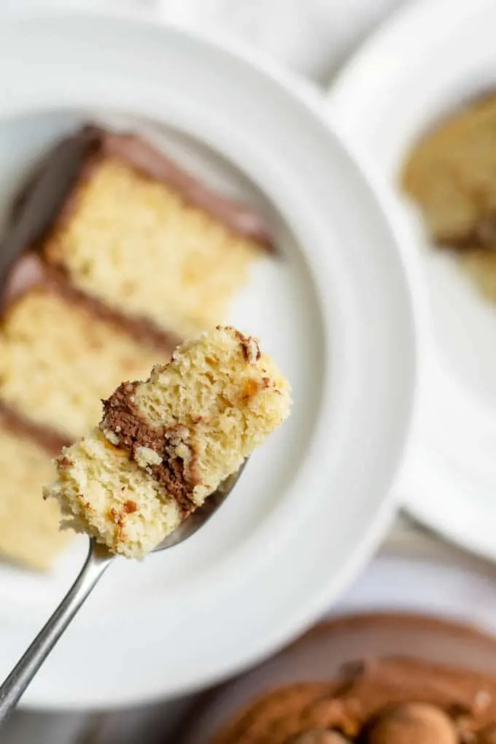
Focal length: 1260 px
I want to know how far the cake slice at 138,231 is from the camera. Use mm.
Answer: 349
